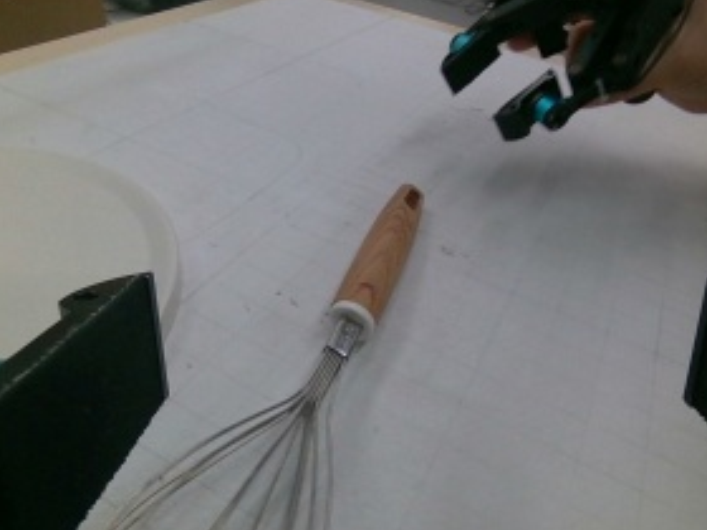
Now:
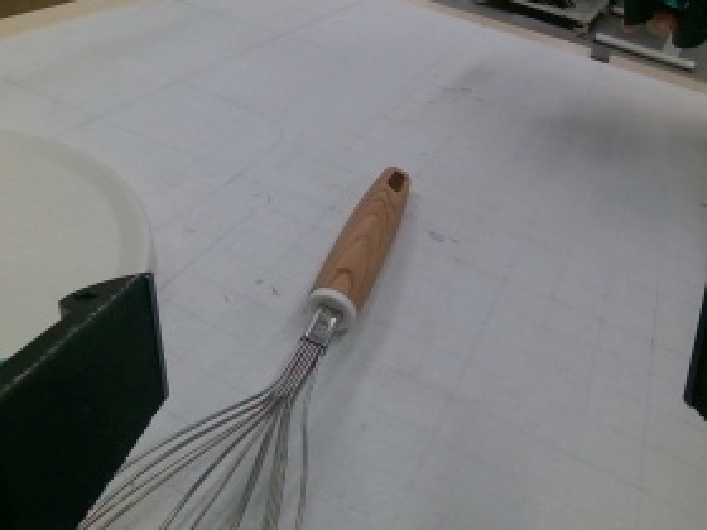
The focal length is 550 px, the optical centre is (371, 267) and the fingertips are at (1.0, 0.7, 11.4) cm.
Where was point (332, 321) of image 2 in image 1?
[353, 332]
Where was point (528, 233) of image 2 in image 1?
[536, 248]
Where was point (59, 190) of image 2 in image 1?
[92, 207]
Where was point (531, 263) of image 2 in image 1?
[539, 277]
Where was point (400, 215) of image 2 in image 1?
[414, 231]
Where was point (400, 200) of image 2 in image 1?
[415, 217]
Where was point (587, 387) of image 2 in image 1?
[590, 395]
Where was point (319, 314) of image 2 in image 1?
[341, 325]
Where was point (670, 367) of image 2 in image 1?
[672, 377]
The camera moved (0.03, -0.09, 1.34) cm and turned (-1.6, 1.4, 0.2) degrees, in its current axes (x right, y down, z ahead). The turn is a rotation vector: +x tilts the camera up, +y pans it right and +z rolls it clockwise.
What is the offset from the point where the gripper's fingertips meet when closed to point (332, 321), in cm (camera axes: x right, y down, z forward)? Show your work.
Match in image 1: (353, 332)
Lens distortion: small
Corrected for the turn = (353, 332) rotated by (1.6, -1.4, -0.2) degrees = (340, 317)
Disparity in x = 340 − 332 = 8 px, too small to triangulate
Depth ≈ 20.8 cm
Right of the camera = (x − centre x) × depth / focal length = (332 − 371) × 20.8 / 550 = -1.5 cm
Down from the camera = (y − centre y) × depth / focal length = (321 − 267) × 20.8 / 550 = 2.0 cm
Offset = (right, down, depth) − fingertips = (-1.5, 2.0, 20.8) − (1.0, 0.7, 11.4) = (-2.5, 1.3, 9.4) cm
Between the fingers? no
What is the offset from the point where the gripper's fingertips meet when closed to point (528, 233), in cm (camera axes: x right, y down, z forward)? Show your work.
Match in image 1: (536, 248)
Lens distortion: small
Corrected for the turn = (536, 248) rotated by (1.6, -1.4, -0.2) degrees = (522, 232)
Disparity in x = 522 − 528 = -6 px, too small to triangulate
Depth ≈ 30.2 cm
Right of the camera = (x − centre x) × depth / focal length = (528 − 371) × 30.2 / 550 = 8.6 cm
Down from the camera = (y − centre y) × depth / focal length = (233 − 267) × 30.2 / 550 = -1.9 cm
Offset = (right, down, depth) − fingertips = (8.6, -1.9, 30.2) − (1.0, 0.7, 11.4) = (7.6, -2.6, 18.8) cm
Between the fingers? no
